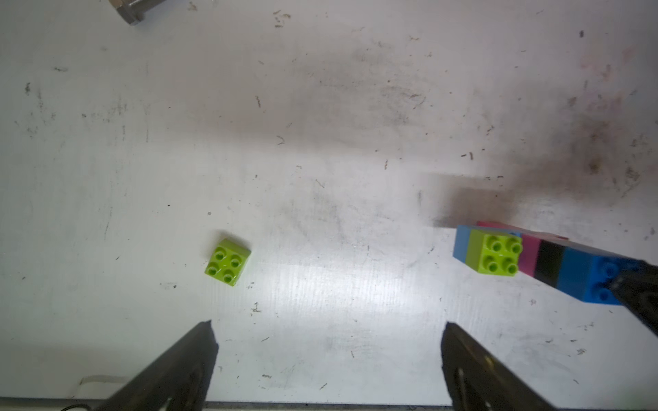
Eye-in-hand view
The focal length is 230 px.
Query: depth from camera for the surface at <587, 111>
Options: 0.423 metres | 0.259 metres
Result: 0.259 metres
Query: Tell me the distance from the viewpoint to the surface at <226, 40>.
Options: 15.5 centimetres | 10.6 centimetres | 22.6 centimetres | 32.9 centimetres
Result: 22.6 centimetres
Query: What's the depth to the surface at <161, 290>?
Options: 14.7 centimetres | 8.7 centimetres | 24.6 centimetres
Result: 24.6 centimetres
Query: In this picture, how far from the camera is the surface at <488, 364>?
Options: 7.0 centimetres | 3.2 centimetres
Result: 7.0 centimetres
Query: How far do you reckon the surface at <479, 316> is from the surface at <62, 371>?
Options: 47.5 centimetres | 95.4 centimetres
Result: 47.5 centimetres
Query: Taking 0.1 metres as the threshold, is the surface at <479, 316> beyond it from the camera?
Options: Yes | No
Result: Yes
